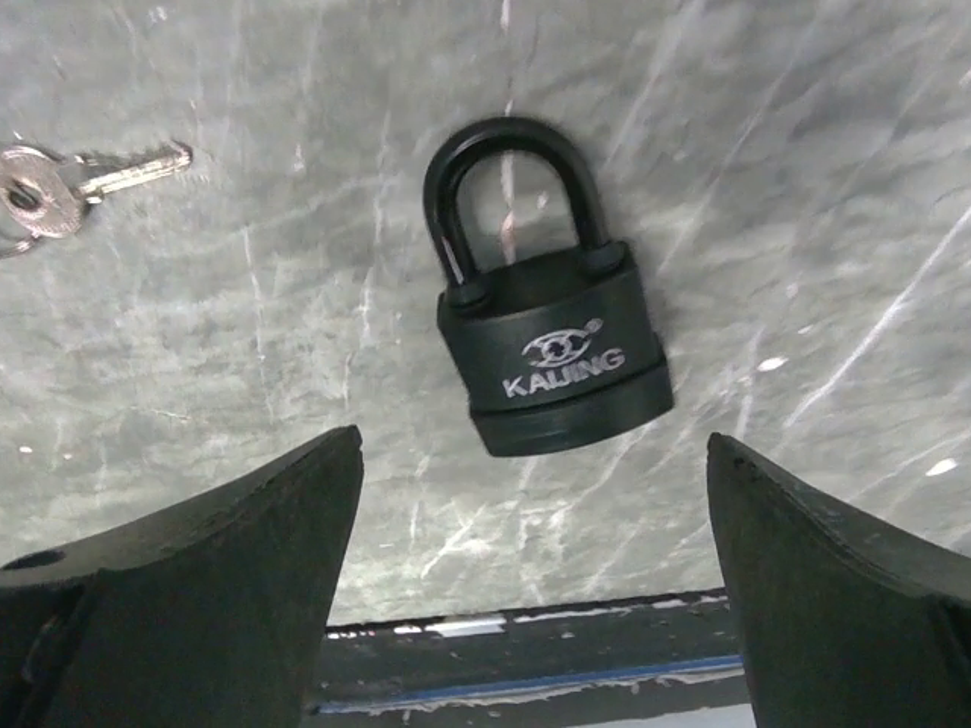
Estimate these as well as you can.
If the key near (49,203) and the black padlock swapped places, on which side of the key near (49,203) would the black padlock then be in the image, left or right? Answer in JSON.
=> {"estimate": "left"}
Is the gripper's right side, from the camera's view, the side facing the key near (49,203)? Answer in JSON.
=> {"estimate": "no"}
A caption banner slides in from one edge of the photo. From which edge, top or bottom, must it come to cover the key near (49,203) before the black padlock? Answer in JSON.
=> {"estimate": "top"}
